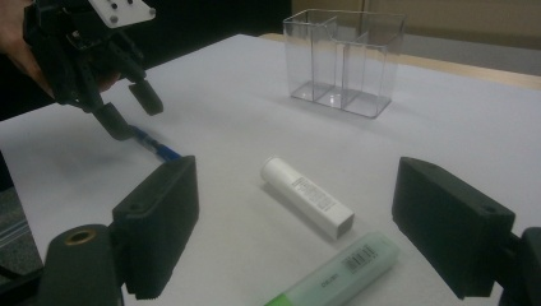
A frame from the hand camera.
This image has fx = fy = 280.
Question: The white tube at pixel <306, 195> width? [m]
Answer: 0.02

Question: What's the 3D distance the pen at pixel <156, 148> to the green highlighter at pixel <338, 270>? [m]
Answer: 0.24

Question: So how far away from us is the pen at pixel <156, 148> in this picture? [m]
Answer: 0.31

